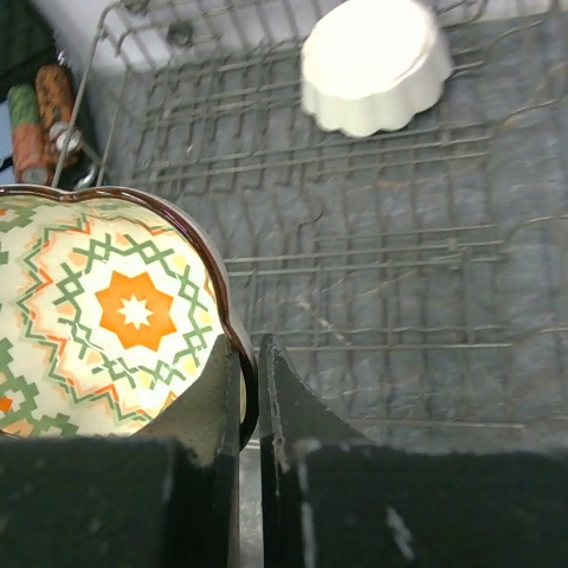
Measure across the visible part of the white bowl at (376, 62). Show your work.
Actual span ~ 13.2 cm
Opposite edges: (302, 68), (451, 68)
Span in the image = 451 - 302 = 149 px
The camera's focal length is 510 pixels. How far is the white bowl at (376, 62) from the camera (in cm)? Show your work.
Distance = focal length * actual span / span in the image = 510 * 13.2 / 149 = 45.2 cm
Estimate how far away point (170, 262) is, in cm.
15.9
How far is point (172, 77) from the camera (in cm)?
60.3
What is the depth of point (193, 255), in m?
0.155
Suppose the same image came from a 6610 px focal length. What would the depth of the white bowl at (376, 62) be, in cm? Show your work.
Distance = focal length * actual span / span in the image = 6610 * 13.2 / 149 = 585.6 cm
